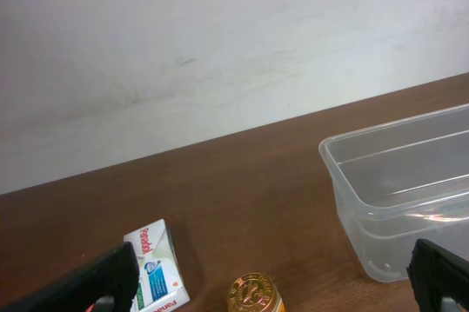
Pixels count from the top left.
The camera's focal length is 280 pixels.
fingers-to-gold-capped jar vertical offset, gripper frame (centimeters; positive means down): 12.2
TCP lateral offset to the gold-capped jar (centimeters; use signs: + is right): -1.7
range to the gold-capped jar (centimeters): 21.8
